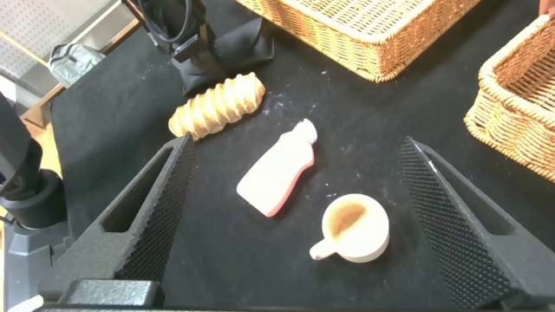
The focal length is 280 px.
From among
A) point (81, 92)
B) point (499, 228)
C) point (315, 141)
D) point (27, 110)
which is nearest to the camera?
point (499, 228)

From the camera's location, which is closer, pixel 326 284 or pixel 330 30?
pixel 326 284

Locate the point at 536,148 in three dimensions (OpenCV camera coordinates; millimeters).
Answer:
(210, -8, 225)

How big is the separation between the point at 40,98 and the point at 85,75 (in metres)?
2.042

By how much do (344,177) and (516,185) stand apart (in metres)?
0.149

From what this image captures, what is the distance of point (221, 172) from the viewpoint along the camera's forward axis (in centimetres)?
37.1

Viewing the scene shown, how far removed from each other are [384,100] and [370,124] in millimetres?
35

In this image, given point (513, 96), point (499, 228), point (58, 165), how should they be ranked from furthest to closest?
point (58, 165) > point (513, 96) > point (499, 228)

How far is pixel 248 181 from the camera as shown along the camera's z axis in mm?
315

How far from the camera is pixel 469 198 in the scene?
0.083 meters

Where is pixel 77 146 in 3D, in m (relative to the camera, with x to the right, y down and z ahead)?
(-0.372, -0.024, 0.524)

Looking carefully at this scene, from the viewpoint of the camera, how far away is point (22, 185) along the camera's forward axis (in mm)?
425

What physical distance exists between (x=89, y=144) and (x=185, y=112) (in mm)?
245

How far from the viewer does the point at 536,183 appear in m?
0.238

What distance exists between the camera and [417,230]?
255mm

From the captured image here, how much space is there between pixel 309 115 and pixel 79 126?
0.471 meters

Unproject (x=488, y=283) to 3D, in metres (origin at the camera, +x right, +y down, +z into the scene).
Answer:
(0.051, 0.030, 0.066)

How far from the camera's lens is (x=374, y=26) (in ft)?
1.239

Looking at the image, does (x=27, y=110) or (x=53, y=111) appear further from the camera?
(x=27, y=110)

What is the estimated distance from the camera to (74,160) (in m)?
0.506

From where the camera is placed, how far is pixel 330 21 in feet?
1.079

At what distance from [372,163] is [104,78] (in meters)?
0.591

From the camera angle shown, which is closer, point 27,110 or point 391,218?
point 391,218
